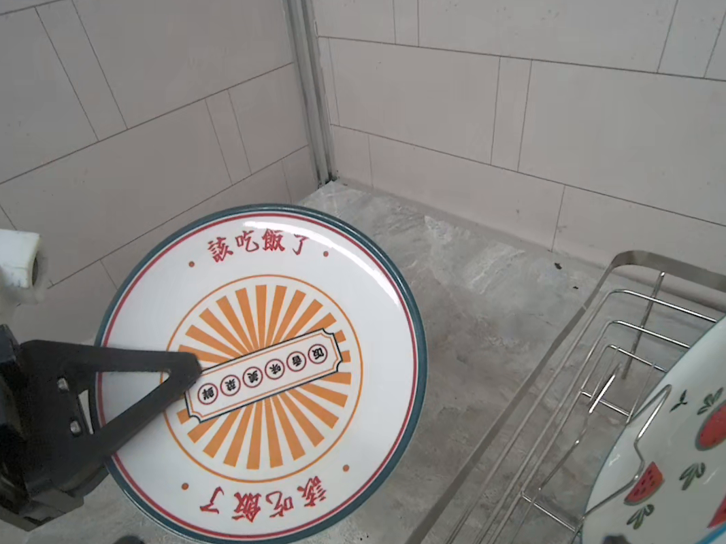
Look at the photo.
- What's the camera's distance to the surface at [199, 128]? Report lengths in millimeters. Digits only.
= 641
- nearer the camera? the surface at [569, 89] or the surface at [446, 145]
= surface at [569, 89]
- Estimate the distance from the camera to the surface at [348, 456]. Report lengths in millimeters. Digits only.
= 239
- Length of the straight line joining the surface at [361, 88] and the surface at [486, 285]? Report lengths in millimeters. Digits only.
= 341
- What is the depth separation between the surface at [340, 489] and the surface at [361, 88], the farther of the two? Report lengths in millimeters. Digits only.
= 460
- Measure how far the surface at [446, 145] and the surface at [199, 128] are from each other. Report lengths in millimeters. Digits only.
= 340
